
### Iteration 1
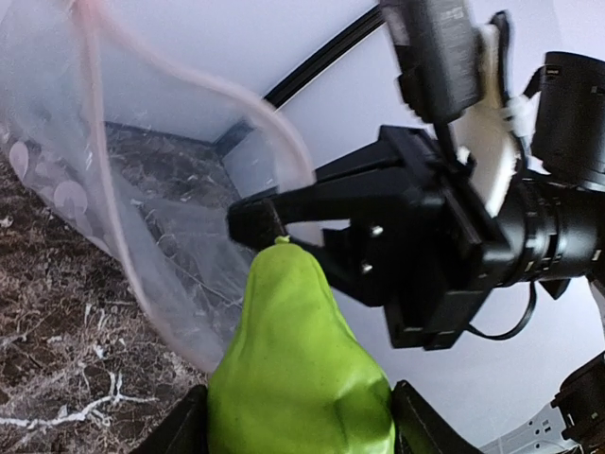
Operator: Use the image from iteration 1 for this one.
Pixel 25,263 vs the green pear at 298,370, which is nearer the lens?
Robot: The green pear at 298,370.
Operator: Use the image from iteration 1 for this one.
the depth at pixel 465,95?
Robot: 8.9cm.

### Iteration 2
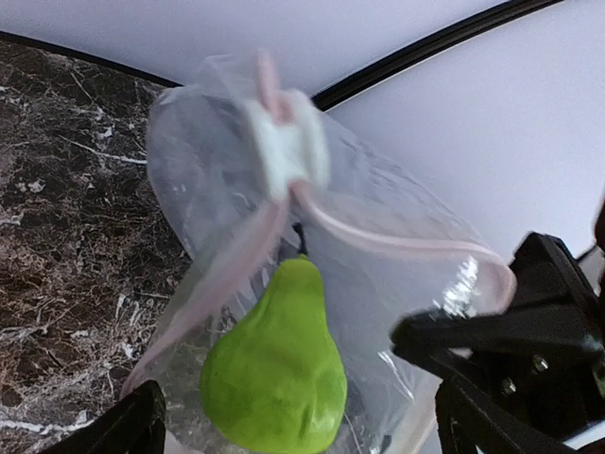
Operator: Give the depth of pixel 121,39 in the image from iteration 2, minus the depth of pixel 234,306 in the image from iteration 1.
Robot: -13.8cm.

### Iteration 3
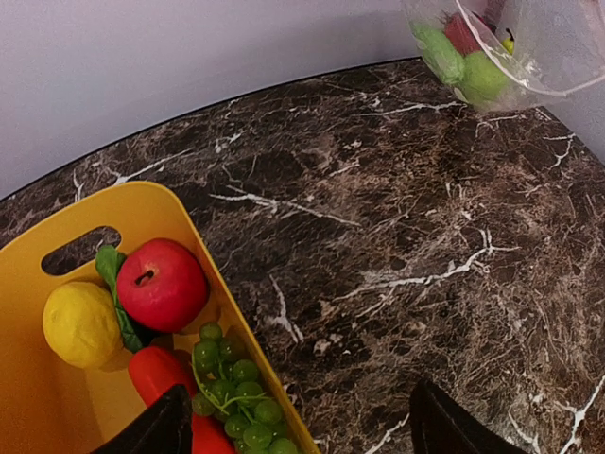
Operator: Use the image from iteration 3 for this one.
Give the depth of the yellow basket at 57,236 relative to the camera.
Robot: 21.3cm.

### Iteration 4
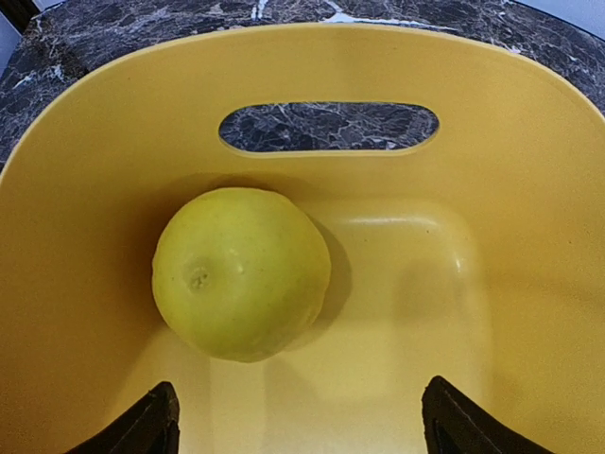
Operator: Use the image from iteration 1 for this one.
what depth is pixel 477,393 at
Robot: 52.3cm.
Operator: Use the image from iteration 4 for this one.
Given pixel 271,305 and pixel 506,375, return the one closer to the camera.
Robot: Pixel 271,305.
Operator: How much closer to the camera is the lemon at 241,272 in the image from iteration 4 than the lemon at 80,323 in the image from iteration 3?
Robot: 10.1cm.
